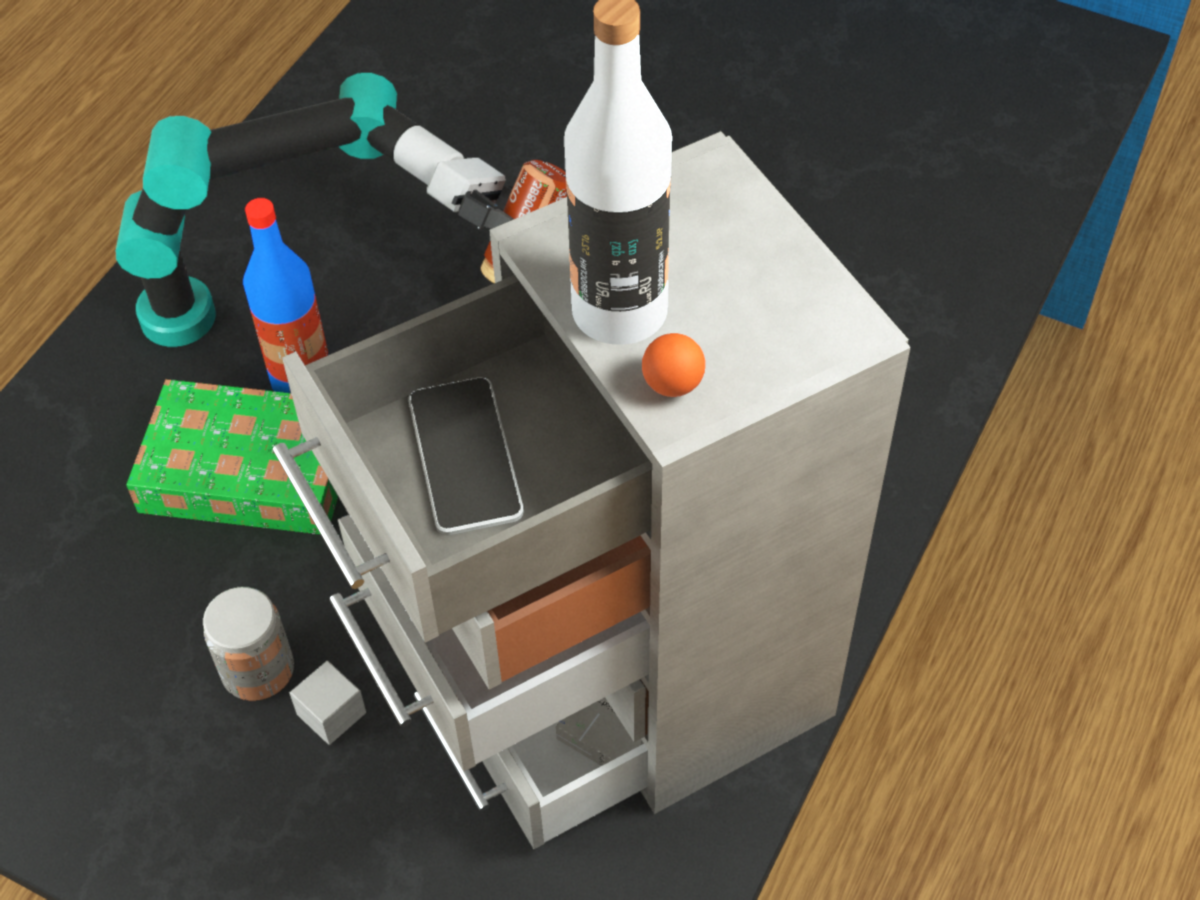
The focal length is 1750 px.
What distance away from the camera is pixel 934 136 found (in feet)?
7.79

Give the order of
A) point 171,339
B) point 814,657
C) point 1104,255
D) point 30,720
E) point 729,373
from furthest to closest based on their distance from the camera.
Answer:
point 1104,255
point 171,339
point 30,720
point 814,657
point 729,373

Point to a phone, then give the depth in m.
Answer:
[465, 456], 1.444 m

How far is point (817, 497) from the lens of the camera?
1.47 meters

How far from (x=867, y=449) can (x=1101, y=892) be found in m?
1.25

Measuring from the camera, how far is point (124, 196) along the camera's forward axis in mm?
3234

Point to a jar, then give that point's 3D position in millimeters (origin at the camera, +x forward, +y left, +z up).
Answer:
(248,643), at (1799, 362, -199)

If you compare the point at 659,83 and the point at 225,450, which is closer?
the point at 225,450

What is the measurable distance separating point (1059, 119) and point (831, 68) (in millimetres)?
322

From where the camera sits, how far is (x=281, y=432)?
202.8 cm

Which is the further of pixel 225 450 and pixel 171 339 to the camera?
pixel 171 339

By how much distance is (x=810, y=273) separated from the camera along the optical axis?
1.41 metres

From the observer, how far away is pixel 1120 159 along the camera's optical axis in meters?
2.70

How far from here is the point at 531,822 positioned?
1.72m

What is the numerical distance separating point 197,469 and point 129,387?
0.21m

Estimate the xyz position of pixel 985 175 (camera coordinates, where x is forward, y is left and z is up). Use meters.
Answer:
(2.331, -0.515, 0.367)

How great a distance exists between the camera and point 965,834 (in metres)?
2.48

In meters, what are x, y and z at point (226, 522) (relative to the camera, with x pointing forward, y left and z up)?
(2.023, 0.433, -0.084)

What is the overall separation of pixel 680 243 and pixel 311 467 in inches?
28.28
